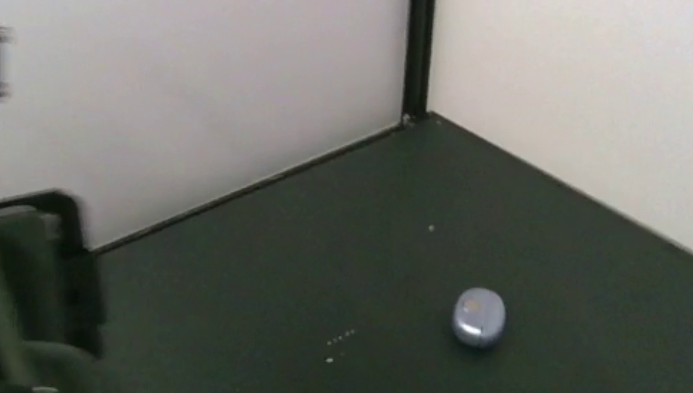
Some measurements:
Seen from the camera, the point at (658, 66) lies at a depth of 26 inches.
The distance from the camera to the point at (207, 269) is 27 inches.
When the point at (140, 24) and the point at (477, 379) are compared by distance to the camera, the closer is the point at (477, 379).
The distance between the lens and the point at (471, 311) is 24 inches.
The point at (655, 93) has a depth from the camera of 27 inches.
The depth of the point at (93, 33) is 25 inches.
